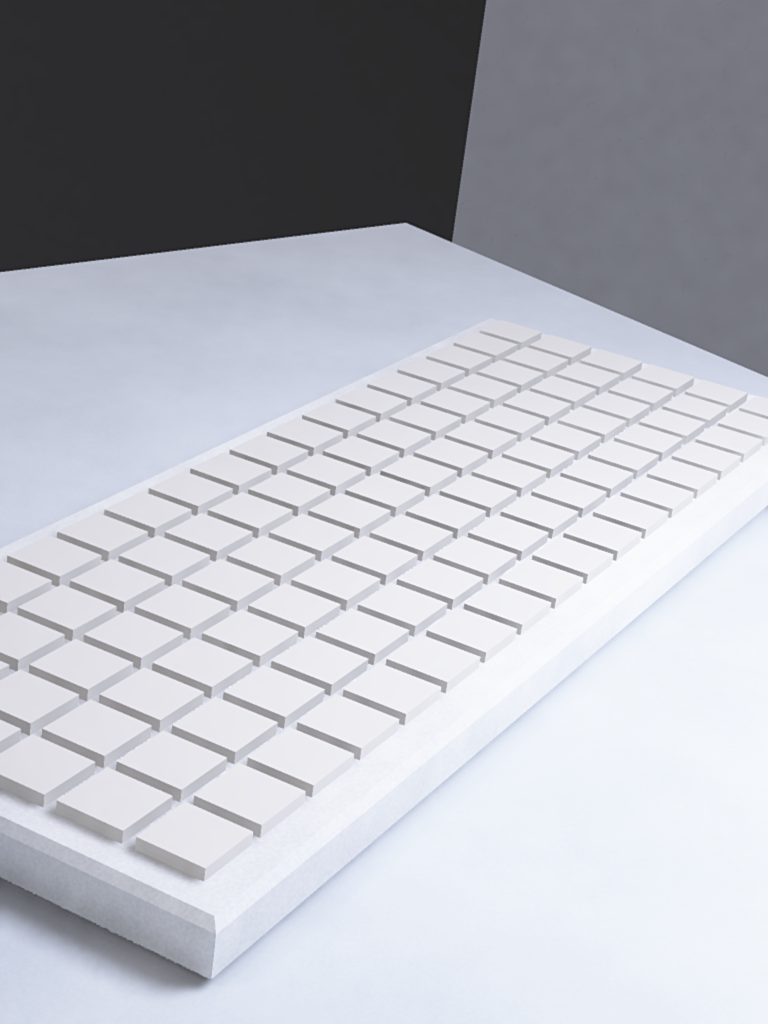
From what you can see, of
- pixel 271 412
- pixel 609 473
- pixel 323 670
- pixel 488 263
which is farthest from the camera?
pixel 488 263

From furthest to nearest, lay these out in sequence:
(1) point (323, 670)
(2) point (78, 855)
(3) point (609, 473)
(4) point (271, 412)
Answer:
1. (4) point (271, 412)
2. (3) point (609, 473)
3. (1) point (323, 670)
4. (2) point (78, 855)

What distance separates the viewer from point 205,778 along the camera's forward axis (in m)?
0.399

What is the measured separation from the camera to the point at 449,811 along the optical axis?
16.86 inches

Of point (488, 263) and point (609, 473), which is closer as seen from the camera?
point (609, 473)

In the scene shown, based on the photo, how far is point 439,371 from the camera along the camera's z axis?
0.634 metres

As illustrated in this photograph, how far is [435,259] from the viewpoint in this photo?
808 mm

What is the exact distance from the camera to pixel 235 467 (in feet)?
1.780

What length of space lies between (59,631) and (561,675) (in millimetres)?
122

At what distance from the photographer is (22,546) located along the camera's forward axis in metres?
0.489

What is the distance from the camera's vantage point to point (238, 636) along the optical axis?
17.84 inches

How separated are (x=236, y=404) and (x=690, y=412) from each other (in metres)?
0.144

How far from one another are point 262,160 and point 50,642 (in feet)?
3.653

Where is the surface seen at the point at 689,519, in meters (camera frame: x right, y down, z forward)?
(0.086, 0.002, 0.556)

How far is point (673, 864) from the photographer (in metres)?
0.420

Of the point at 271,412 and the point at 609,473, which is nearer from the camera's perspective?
the point at 609,473

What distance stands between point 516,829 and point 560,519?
5.19 inches

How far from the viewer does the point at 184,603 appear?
0.465 metres

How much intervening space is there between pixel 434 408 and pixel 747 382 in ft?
0.523

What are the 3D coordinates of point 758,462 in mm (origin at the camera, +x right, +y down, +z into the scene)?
(114, -15, 604)

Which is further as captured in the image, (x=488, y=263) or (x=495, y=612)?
(x=488, y=263)

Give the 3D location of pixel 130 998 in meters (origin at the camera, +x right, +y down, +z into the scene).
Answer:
(-0.046, 0.088, 0.358)
